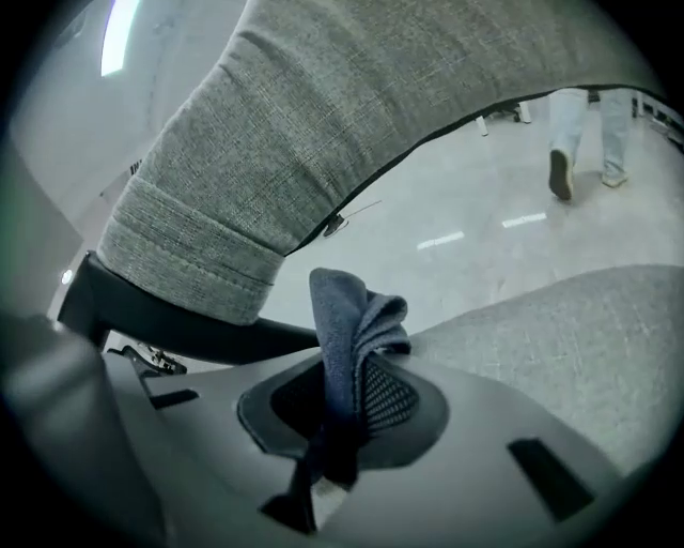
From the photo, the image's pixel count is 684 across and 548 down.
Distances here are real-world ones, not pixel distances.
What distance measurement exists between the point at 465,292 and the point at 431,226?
0.423 metres

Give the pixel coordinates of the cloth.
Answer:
(357, 310)

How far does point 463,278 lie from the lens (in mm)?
525

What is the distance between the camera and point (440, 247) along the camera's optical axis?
2.197ft

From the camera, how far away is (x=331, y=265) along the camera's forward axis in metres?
1.151

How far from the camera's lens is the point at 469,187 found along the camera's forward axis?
2.452ft

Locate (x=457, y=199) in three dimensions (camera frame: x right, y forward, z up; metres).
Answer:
(0.637, 0.760, 0.399)

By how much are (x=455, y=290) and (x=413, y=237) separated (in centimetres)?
39.3

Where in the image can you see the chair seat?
(557,341)

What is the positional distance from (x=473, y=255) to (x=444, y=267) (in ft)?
0.433

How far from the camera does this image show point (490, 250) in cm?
50.5

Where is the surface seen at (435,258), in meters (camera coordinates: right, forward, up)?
(0.398, 0.656, 0.051)

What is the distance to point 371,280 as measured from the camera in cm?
82.5

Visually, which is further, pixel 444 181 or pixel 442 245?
pixel 444 181

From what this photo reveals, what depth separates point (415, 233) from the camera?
2.703ft

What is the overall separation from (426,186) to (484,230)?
24.35 inches

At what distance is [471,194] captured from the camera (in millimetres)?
712
